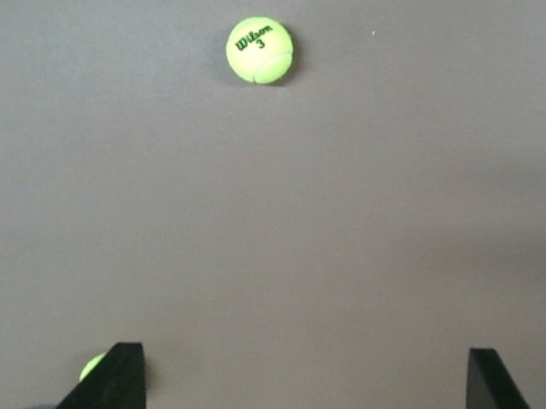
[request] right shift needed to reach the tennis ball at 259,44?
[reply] no
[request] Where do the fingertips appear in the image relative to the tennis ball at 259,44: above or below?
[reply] below
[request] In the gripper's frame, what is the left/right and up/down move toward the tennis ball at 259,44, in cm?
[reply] left 7.2 cm, up 15.5 cm
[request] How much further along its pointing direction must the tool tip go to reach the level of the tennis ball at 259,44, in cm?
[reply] approximately 39.9 cm
